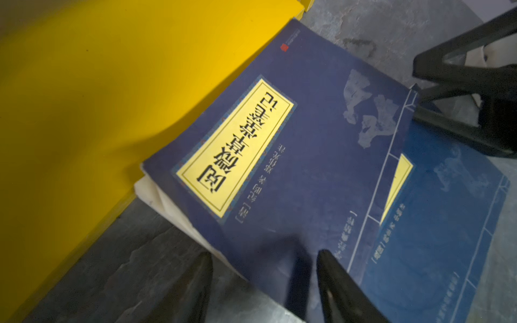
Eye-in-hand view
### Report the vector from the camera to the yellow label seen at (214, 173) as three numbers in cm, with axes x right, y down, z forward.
(-2.7, 0.7, 10.3)

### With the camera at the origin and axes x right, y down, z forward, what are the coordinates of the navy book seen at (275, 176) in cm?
(0.9, 1.0, 11.3)

